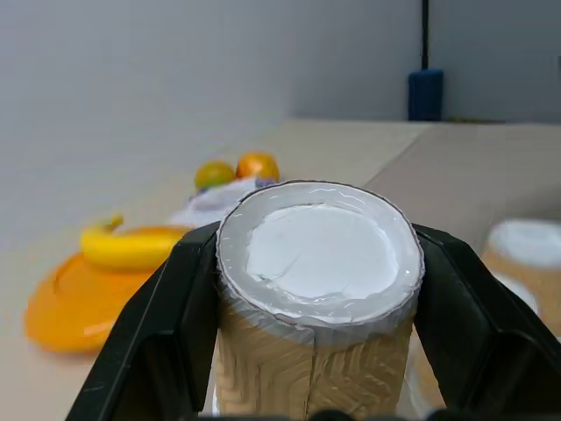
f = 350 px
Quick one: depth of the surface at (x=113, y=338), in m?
That's 0.062 m.
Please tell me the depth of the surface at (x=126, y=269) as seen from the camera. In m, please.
I'd say 0.339 m.
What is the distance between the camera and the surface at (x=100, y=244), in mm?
346 mm from the camera.
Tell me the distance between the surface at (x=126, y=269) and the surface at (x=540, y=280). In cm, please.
The distance is about 33.8 cm.
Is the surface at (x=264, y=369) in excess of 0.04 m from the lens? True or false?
True.
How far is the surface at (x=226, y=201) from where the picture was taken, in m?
About 0.448 m.
